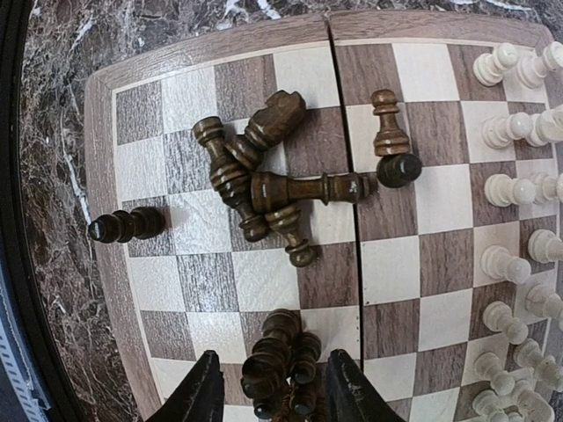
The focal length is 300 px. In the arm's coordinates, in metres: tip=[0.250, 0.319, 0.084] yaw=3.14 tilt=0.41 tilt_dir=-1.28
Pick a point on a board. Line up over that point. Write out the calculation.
Board: pixel (396, 292)
Spot straight below the gripper: (275, 361)
Offset right in the image ≈ 0.052 m
Offset up in the image ≈ 0.012 m
Image right, in the arm's axes = (cos(yaw), sin(yaw)) = (cos(3.14), sin(3.14)) = (-1.000, 0.002)
Image up, in the arm's axes = (-sin(yaw), cos(yaw)) = (-0.002, -1.000)
Move = offset right × image right + offset up × image up = 0.052 × (-1.000, 0.002) + 0.012 × (-0.002, -1.000) = (-0.052, -0.012) m
Goal = tip + move = (0.250, 0.319) + (-0.052, -0.012) = (0.198, 0.307) m
Distance to move = √((-0.052)² + (-0.012)²) = 0.053 m
Already lined up (within 0.02 m)? 0.053 ≥ 0.02, so no
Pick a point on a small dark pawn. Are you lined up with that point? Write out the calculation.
Small dark pawn: pixel (398, 170)
Spot straight below the gripper: (275, 361)
Offset right in the image ≈ 0.044 m
Offset up in the image ≈ 0.066 m
Image right, in the arm's axes = (cos(yaw), sin(yaw)) = (cos(3.14), sin(3.14)) = (-1.000, 0.002)
Image up, in the arm's axes = (-sin(yaw), cos(yaw)) = (-0.002, -1.000)
Move = offset right × image right + offset up × image up = 0.044 × (-1.000, 0.002) + 0.066 × (-0.002, -1.000) = (-0.044, -0.066) m
Goal = tip + move = (0.250, 0.319) + (-0.044, -0.066) = (0.206, 0.253) m
Distance to move = √((-0.044)² + (-0.066)²) = 0.079 m
Lined up (within 0.02 m)? 0.079 ≥ 0.02, so no
